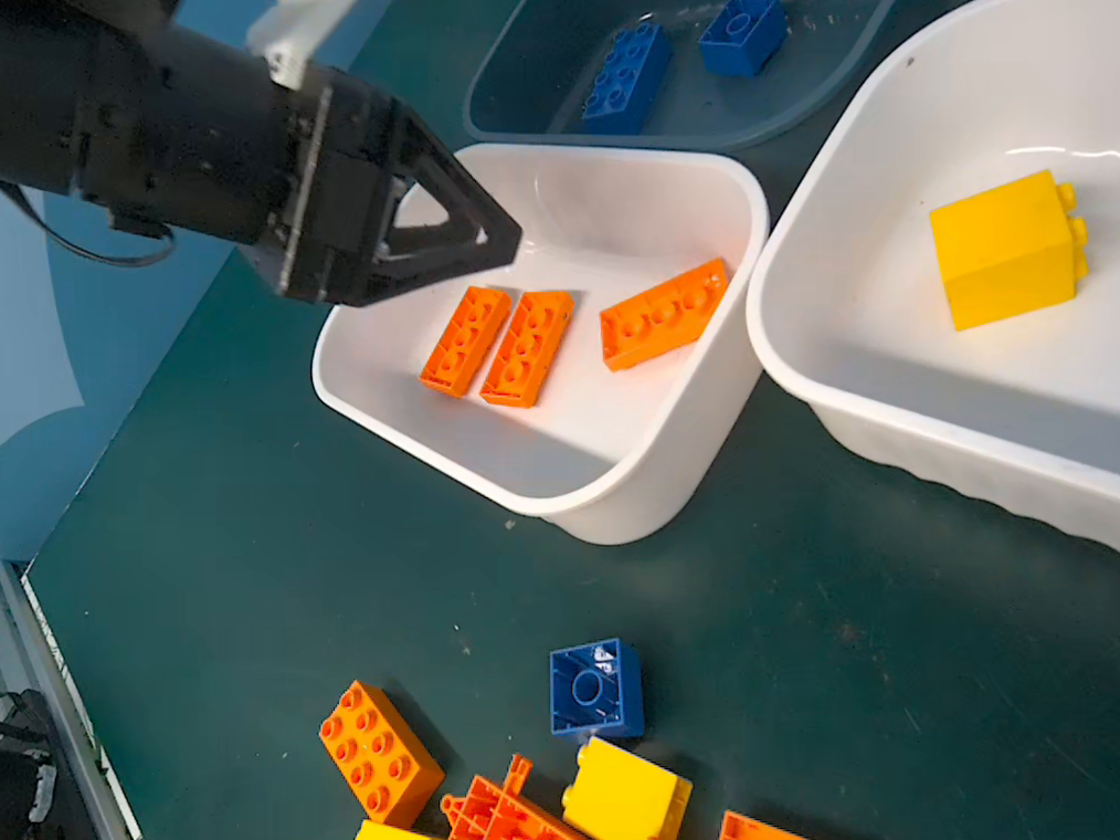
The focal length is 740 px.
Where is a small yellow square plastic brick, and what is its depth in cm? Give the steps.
Position in the image: (1010, 239)
Edge pixels: (996, 188), (1030, 309)
Size in pixels = √((1030 - 996)² + (309 - 188)²) = 126 px
Real size ≈ 4.3 cm
Depth = focal length · real size / size in pixels = 740 · 4.3 / 126 = 25.3 cm
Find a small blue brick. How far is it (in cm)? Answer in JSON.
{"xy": [745, 32], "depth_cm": 39.7}
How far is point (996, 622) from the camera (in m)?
0.242
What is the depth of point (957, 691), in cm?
24.1
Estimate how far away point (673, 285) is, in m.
0.369
